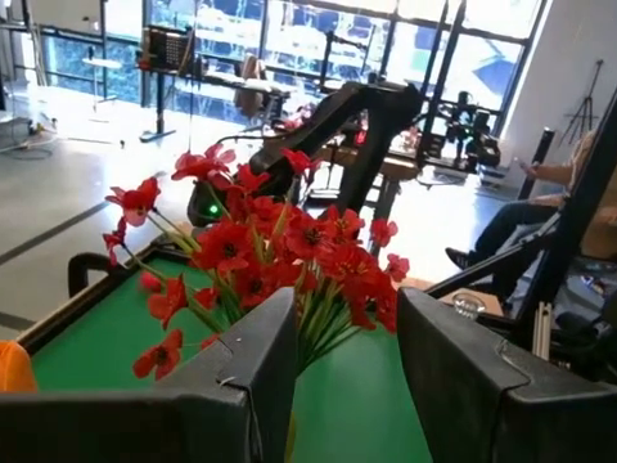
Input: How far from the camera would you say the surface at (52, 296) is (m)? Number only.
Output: 1.97
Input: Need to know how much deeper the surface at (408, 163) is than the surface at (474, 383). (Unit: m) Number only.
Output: 1.95
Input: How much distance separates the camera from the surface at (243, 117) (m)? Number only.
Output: 4.76
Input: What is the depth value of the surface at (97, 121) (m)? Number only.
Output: 4.71
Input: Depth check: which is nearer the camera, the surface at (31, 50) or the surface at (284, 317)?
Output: surface at (284, 317)
